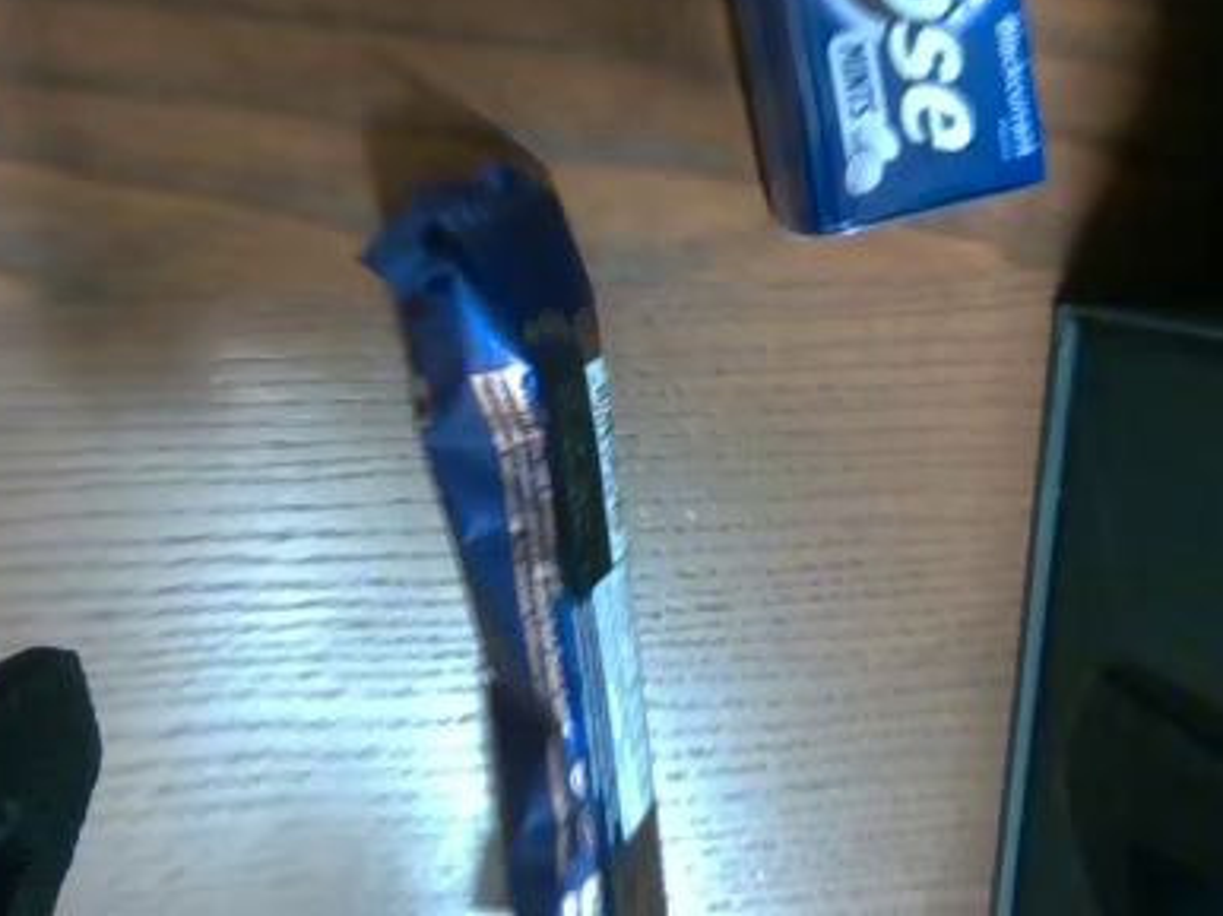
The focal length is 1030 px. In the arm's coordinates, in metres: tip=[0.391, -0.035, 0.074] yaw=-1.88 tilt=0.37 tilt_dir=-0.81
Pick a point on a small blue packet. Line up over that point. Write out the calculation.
Small blue packet: at (476, 251)
Where the gripper would land: (498, 537)
Error right in the picture ≈ -0.003 m
Error up in the picture ≈ 0.040 m
Picture right, in the arm's axes = (cos(yaw), sin(yaw)) = (cos(-1.88), sin(-1.88)) = (-0.304, -0.953)
Picture up, in the arm's axes = (-sin(yaw), cos(yaw)) = (0.953, -0.304)
Move = error right × picture right + error up × picture up = -0.003 × (-0.304, -0.953) + 0.040 × (0.953, -0.304) = (0.039, -0.009) m
Target = tip + move = (0.391, -0.035) + (0.039, -0.009) = (0.430, -0.044) m
Distance to move = √(0.039² + (-0.009)²) = 0.040 m
Lined up already (within 0.02 m)? 0.040 ≥ 0.02, so no
